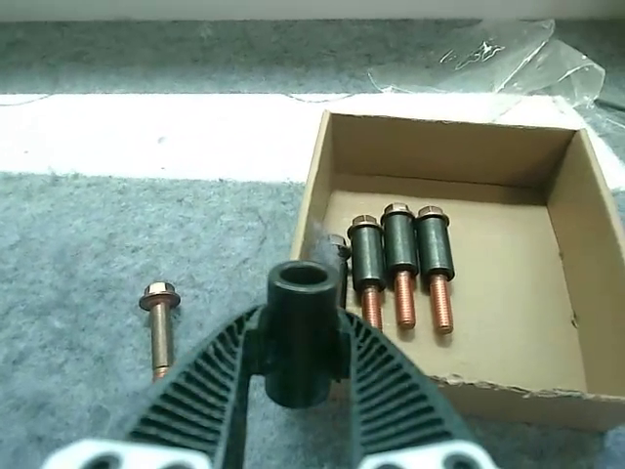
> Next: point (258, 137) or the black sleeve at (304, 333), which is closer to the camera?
black sleeve at (304, 333)
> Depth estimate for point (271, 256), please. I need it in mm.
261
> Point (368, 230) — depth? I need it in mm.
248
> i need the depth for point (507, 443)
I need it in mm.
199
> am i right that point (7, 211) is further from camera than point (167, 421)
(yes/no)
yes
